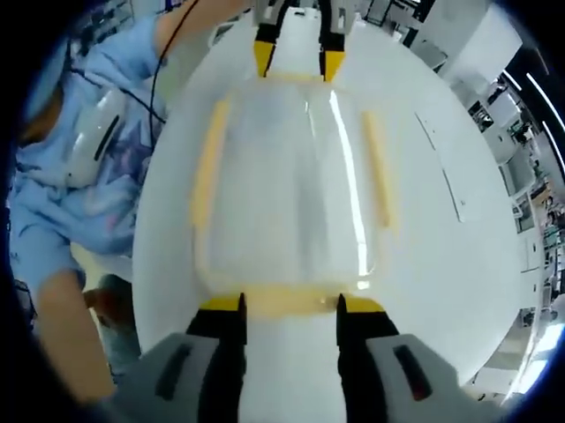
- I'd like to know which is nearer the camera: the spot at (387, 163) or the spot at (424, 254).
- Between the spot at (387, 163) and the spot at (424, 254), the one closer to the camera is the spot at (424, 254).
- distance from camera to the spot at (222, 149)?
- The spot at (222, 149) lies at roughly 0.242 metres from the camera.
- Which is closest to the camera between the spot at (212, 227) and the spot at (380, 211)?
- Comparing the spot at (212, 227) with the spot at (380, 211), the nearer to the camera is the spot at (212, 227).
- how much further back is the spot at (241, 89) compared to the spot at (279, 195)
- The spot at (241, 89) is farther from the camera than the spot at (279, 195) by 0.070 metres.
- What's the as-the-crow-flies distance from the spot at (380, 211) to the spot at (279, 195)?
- The segment joining the spot at (380, 211) and the spot at (279, 195) has a length of 0.142 metres.
